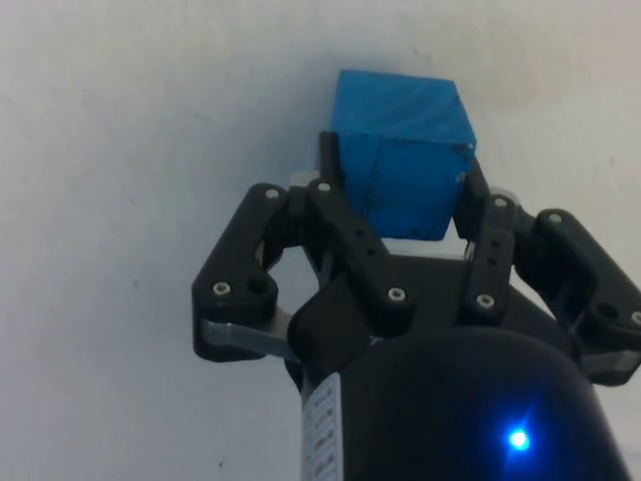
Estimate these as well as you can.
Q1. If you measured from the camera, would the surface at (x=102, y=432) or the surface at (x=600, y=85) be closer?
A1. the surface at (x=600, y=85)

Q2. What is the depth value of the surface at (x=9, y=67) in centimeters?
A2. 29.7 centimeters

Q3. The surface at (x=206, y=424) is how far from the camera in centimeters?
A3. 52.3 centimeters

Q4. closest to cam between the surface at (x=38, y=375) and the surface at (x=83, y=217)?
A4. the surface at (x=83, y=217)

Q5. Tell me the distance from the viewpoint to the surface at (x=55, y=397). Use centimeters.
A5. 48.7 centimeters

